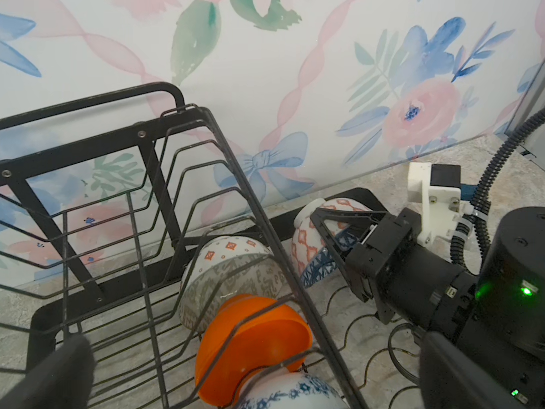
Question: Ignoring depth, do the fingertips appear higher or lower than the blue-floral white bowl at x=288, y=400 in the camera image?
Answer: higher

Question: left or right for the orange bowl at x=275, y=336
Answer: right

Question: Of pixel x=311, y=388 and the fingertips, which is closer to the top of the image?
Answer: the fingertips

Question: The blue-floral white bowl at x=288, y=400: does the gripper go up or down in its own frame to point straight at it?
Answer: down

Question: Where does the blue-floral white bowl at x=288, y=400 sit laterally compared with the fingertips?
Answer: right 2.5 cm

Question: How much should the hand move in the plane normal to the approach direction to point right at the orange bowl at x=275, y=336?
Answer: right 1.9 cm, then down 17.4 cm

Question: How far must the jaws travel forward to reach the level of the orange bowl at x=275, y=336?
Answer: 13.9 cm

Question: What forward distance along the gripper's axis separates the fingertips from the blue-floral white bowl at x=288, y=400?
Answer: 8.5 cm

